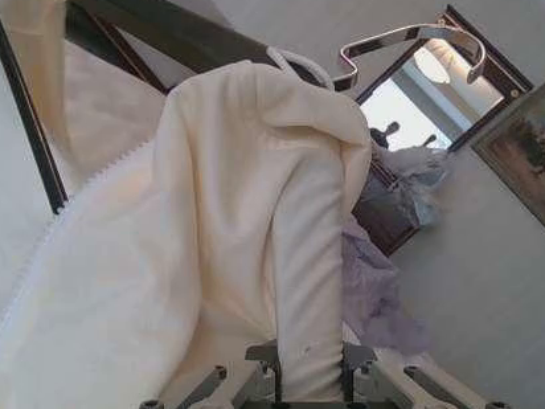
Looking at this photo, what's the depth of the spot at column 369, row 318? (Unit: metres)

1.02 metres

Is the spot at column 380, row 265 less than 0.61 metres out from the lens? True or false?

False

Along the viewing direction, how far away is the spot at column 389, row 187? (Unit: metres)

2.97 metres

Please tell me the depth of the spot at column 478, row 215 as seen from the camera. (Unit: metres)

3.28 metres

